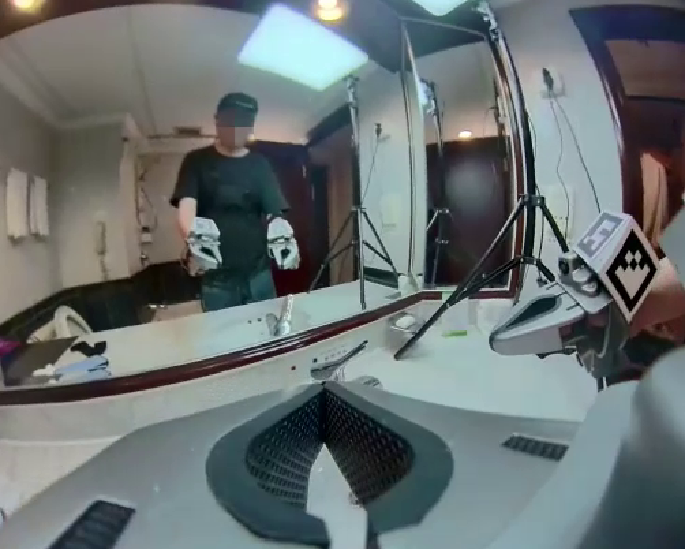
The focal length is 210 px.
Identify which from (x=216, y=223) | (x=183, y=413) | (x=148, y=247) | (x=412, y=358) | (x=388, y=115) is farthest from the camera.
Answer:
(x=148, y=247)

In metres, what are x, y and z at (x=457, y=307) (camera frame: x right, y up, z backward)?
(0.382, -0.108, -0.634)

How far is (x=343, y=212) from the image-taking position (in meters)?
1.76

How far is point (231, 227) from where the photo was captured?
0.85 m

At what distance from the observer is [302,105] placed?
135.6 centimetres

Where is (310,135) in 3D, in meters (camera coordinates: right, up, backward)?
(-0.259, 1.221, -1.589)

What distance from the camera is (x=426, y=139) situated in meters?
0.82

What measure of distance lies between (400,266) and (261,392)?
0.90 meters

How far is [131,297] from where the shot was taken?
1089 mm

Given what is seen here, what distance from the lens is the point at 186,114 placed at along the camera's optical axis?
113.9 cm

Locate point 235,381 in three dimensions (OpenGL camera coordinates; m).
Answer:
(-0.196, -0.201, -0.322)

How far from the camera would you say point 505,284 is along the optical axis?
0.68 m

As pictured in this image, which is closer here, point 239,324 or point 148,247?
point 239,324

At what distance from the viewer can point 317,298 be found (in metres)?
0.96

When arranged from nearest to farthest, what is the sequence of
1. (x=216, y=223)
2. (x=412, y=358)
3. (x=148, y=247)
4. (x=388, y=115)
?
(x=412, y=358) < (x=216, y=223) < (x=388, y=115) < (x=148, y=247)

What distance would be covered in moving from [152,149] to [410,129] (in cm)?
207.5

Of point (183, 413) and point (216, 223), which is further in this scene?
point (216, 223)

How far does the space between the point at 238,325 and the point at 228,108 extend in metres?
0.95

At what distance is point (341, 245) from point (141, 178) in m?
1.96

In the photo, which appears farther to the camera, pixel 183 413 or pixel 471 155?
pixel 471 155

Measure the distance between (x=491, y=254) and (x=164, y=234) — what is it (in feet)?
7.48

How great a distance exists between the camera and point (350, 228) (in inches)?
34.19

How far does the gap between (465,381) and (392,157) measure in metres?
1.01
